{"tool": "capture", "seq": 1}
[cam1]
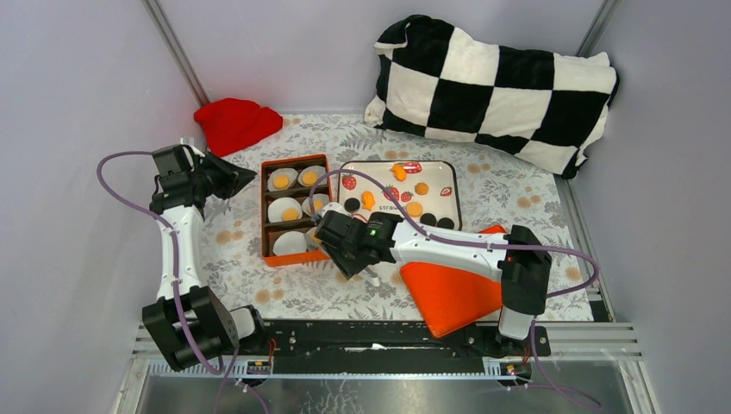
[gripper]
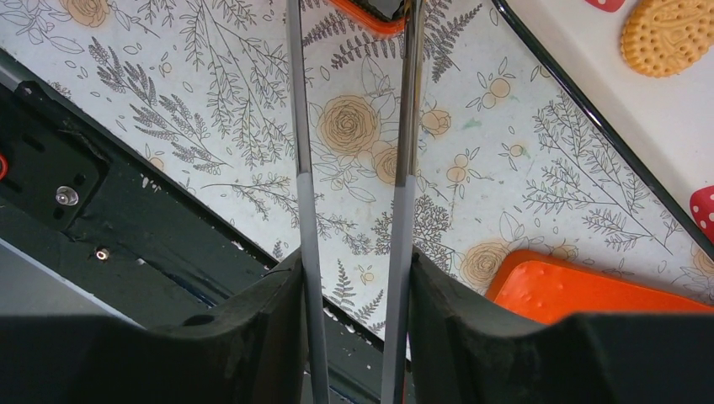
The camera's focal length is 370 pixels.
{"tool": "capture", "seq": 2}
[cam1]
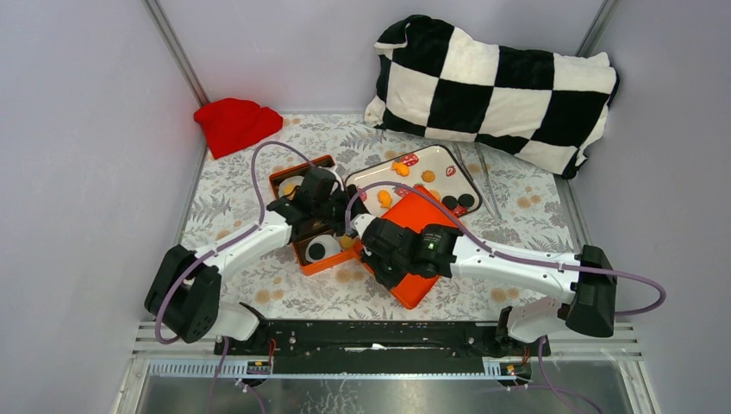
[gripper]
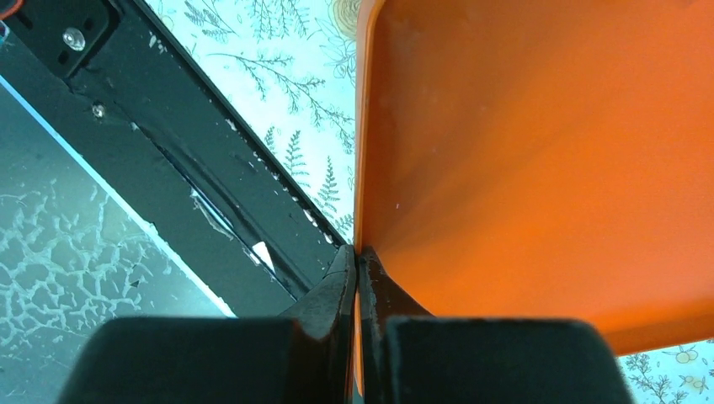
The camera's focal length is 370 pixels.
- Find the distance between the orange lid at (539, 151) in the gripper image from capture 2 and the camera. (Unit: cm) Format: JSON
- {"value_cm": 15.1}
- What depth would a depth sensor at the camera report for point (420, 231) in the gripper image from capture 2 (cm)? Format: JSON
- {"value_cm": 16.0}
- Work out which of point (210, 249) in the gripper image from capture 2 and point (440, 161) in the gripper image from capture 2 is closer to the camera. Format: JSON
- {"value": "point (440, 161) in the gripper image from capture 2"}
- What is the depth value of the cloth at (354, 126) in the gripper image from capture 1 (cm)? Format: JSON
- {"value_cm": 24.0}
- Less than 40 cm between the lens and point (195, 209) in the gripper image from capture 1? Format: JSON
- {"value": true}
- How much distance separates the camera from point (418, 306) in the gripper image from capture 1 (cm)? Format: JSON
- {"value_cm": 10.6}
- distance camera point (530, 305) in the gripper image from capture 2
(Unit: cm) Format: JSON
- {"value_cm": 20.2}
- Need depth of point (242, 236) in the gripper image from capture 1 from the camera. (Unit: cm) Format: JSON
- {"value_cm": 27.8}
